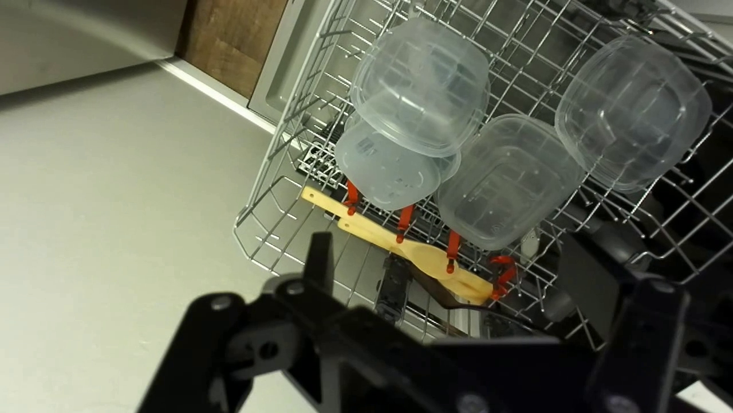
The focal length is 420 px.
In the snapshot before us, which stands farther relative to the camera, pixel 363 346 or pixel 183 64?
pixel 183 64

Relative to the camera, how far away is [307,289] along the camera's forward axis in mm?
116

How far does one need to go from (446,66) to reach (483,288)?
15.35 inches

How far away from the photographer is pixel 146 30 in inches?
40.18

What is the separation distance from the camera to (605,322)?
0.432ft

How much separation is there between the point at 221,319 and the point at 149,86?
1.143 meters

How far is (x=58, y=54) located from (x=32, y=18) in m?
0.101

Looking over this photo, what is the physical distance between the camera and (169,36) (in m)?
1.135

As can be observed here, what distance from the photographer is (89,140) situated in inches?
30.66

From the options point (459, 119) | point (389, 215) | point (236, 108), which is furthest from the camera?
point (236, 108)

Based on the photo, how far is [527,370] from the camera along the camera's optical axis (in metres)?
0.088

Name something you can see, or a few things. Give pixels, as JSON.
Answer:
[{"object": "clear bowl", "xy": [633, 115]}, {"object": "wire rack", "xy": [262, 179]}]

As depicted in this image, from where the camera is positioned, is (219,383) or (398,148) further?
(398,148)

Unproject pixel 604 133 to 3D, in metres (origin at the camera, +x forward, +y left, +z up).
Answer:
(0.509, -0.284, 0.090)

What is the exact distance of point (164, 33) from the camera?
3.609 ft

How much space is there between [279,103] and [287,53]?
131 mm

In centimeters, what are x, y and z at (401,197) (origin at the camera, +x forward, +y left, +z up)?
(60.4, -4.7, 1.4)

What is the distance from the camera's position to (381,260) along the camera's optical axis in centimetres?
76.6
